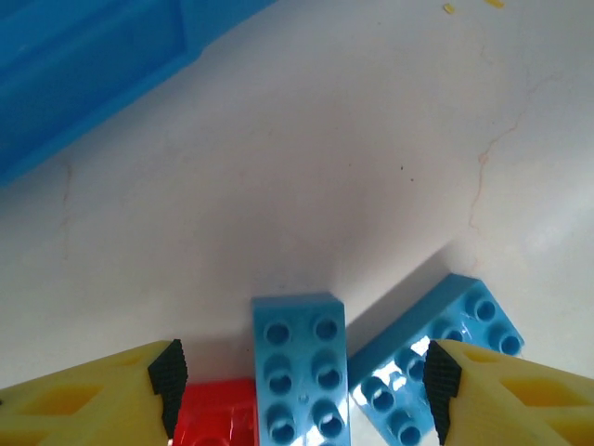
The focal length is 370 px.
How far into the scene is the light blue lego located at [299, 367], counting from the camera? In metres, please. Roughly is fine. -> 0.12 metres
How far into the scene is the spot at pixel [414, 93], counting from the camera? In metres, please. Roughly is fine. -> 0.15 metres
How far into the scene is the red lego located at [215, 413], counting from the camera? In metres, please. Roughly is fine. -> 0.11 metres
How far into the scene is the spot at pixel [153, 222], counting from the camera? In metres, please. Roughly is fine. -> 0.13 metres
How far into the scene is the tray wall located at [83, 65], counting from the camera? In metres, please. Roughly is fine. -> 0.09 metres
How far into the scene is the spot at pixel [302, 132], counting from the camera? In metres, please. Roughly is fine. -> 0.14 metres
